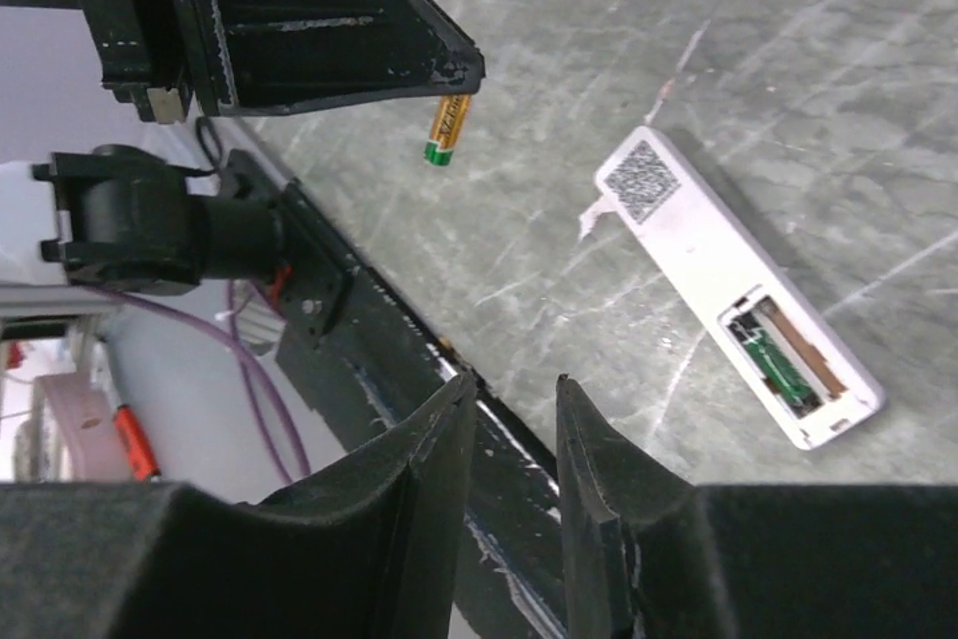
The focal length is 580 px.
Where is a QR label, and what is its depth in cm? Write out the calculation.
Pixel: (640, 181)
Edges: (620, 202), (662, 162)
Size in pixels = sqrt((662 - 620)^2 + (202 - 162)^2) = 58 px
True size: about 2.4 cm
Depth = focal length * true size / size in pixels = 580 * 2.4 / 58 = 24.0 cm
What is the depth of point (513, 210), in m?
0.325
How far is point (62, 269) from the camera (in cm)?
33.6
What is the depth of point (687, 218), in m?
0.242
